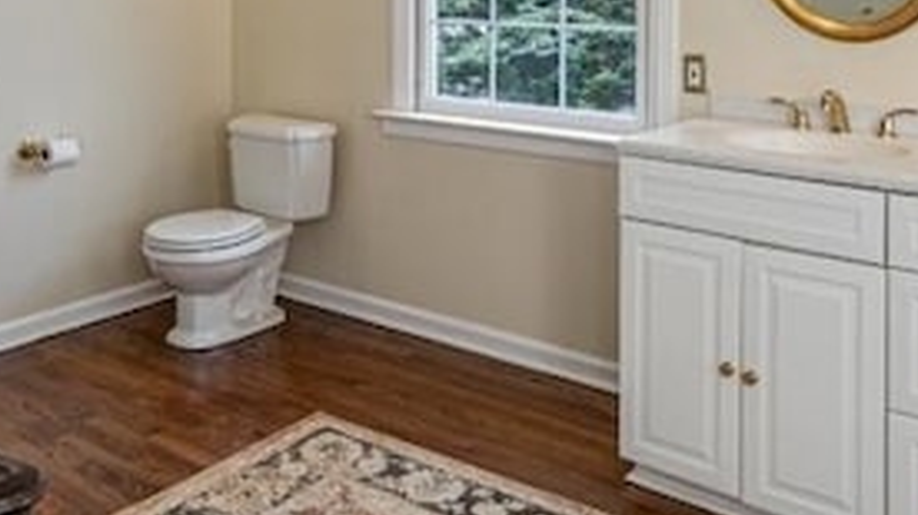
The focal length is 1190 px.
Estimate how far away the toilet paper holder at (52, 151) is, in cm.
414.1
